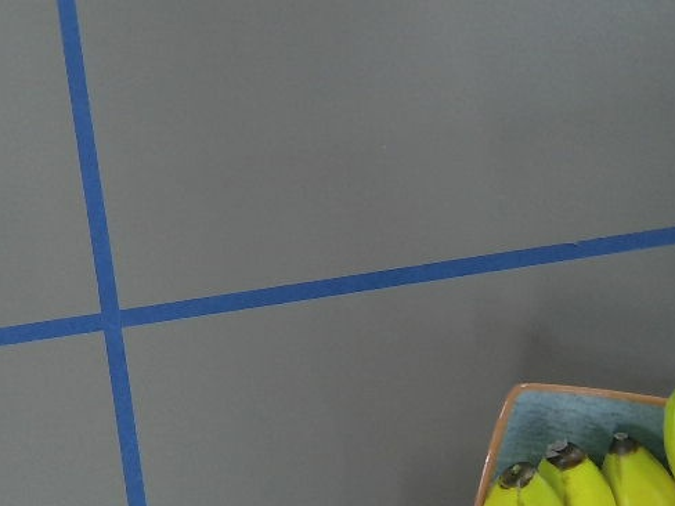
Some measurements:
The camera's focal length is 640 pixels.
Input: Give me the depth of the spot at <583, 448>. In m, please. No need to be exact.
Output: I'd estimate 0.33 meters.
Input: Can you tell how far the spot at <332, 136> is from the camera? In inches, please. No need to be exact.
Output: Approximately 15 inches.
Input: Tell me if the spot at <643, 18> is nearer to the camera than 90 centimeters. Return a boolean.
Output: true
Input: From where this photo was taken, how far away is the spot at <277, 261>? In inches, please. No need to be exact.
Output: Depth: 14 inches.
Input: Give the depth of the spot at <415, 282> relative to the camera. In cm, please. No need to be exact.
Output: 37 centimeters or so.
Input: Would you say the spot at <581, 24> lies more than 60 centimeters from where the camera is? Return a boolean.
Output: false
